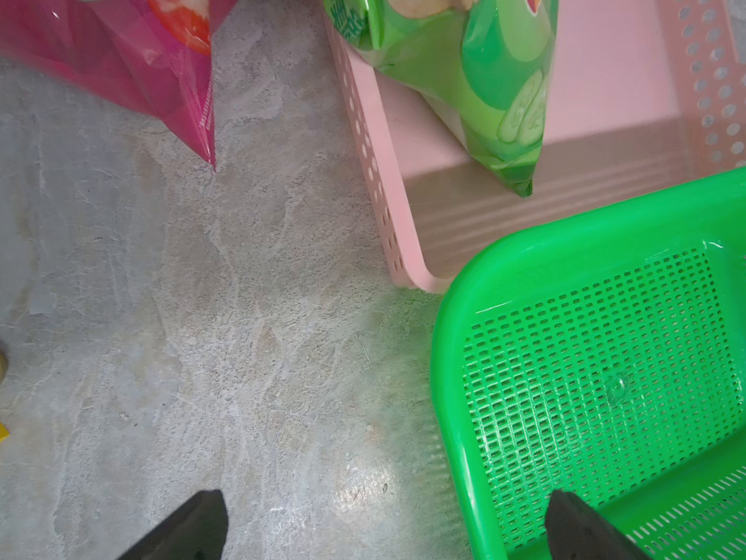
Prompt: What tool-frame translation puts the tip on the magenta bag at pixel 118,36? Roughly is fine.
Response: Left: 11 cm, up: 11 cm and forward: 11 cm

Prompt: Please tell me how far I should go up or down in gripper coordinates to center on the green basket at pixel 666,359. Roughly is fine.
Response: Down: 9 cm

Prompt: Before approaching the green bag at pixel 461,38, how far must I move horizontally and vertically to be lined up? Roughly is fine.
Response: Right: 3 cm and up: 11 cm

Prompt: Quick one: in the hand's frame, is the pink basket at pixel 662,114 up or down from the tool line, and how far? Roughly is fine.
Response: Up: 9 cm

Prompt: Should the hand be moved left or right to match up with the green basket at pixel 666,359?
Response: Right

